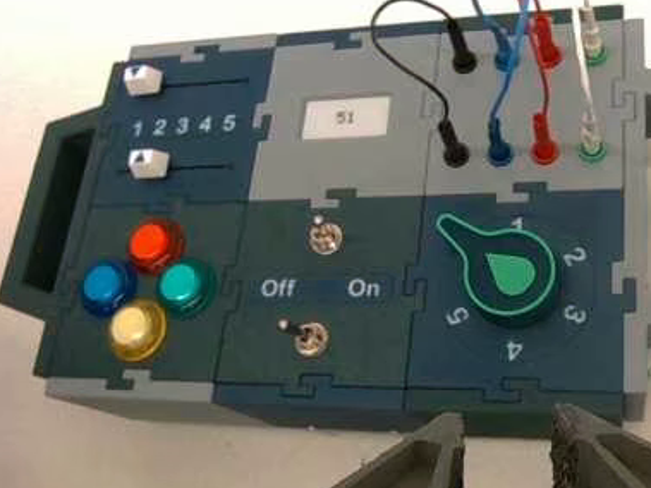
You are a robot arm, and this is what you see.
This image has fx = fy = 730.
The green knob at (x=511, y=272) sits 31.7cm from the camera.
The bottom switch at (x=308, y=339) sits 36.4cm from the camera.
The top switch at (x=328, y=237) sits 38.4cm from the camera.
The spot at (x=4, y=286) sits 45.2cm from the camera.
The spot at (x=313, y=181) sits 40.5cm from the camera.
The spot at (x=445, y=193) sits 37.1cm from the camera.
